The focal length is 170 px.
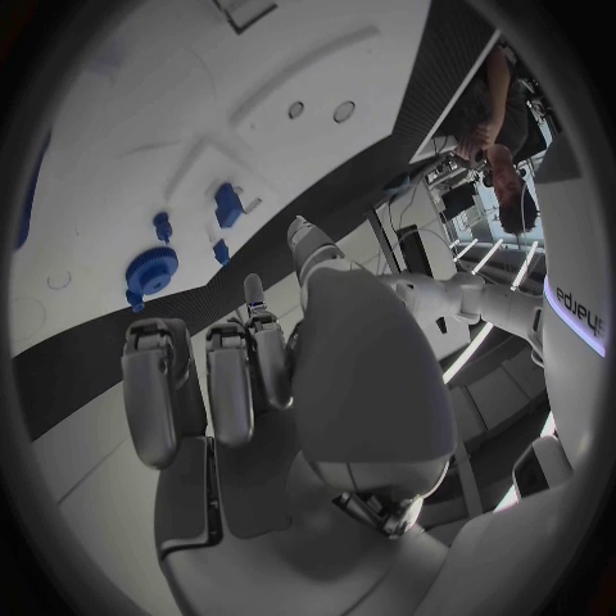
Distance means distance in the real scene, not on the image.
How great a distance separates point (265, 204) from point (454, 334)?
161.1cm

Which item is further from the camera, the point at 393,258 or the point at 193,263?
the point at 393,258

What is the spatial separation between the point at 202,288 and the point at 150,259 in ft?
0.755

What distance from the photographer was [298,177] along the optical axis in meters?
0.191

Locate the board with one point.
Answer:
[194, 104]

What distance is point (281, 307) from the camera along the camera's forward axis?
1.535 meters

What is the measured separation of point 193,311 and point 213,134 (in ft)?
1.532

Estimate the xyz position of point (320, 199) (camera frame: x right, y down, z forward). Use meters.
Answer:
(0.034, -0.172, 0.319)

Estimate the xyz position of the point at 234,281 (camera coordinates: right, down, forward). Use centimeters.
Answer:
(-19.9, -6.0, 47.7)

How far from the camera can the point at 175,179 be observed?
92 millimetres

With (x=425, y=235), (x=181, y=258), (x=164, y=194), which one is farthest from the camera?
(x=425, y=235)

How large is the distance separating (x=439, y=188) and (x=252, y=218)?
2.416 m

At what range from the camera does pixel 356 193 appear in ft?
1.312

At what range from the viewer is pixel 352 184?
32.5 centimetres

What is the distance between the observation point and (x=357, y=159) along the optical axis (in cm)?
23.4

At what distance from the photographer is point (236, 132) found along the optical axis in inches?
3.50

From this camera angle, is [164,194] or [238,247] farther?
[238,247]

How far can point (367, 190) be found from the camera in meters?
0.432
